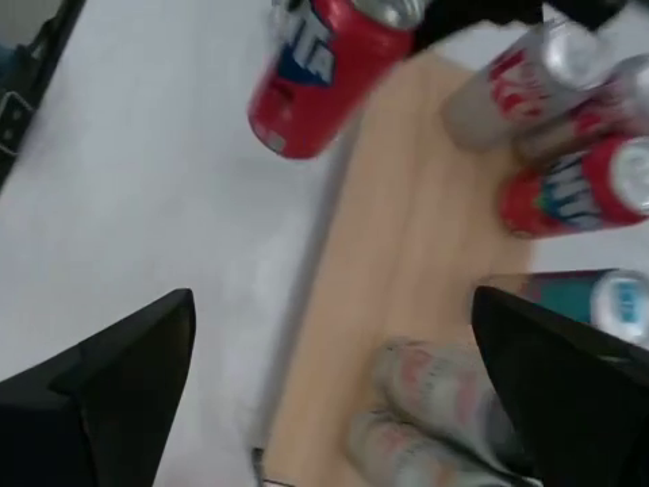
Prompt: In a per-half count of items, which half's total, left or right, does the silver can @ (x=641, y=106) add to?
A: right
B: left
Response: A: right

Prompt: After a horizontal flip of this photo, the gripper would be on which side of the silver-and-red cola can @ (x=548, y=72): left or right?
A: left
B: right
Response: B: right

